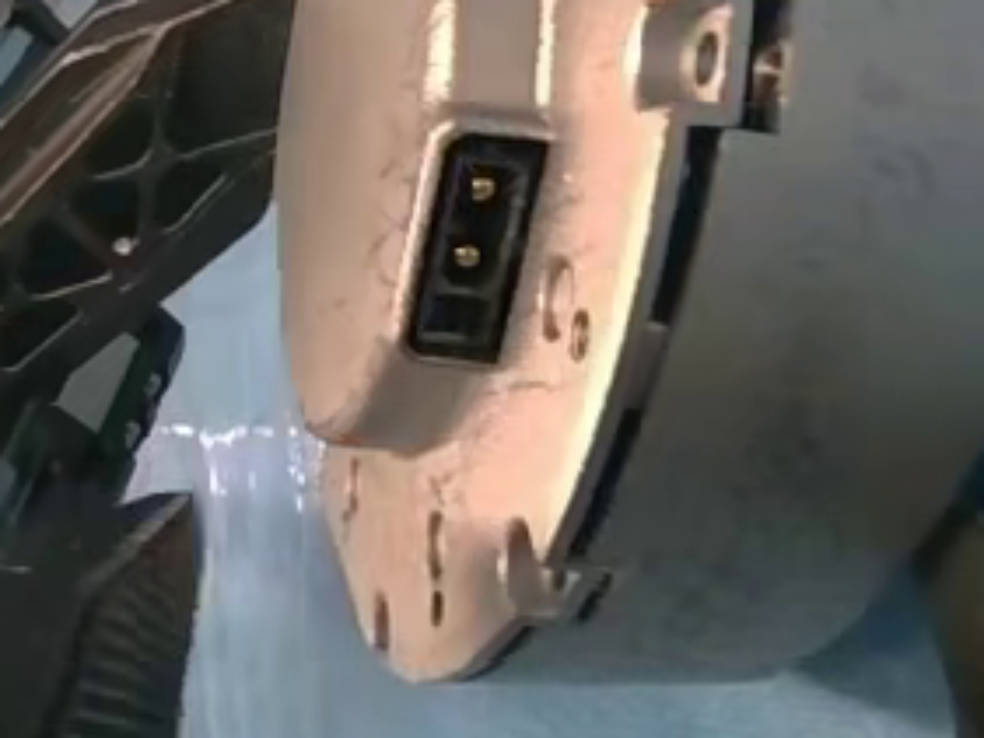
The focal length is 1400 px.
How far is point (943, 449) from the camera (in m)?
0.09
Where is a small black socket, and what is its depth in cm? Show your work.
Location: (470, 243)
Endpoints: (448, 358), (499, 133)
Apparent size = √((499 - 448)² + (358 - 133)²) = 231 px
True size ≈ 1.7 cm
Distance = focal length × true size / apparent size = 1400 × 1.7 / 231 = 10.3 cm
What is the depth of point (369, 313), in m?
0.11
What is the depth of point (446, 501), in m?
0.11
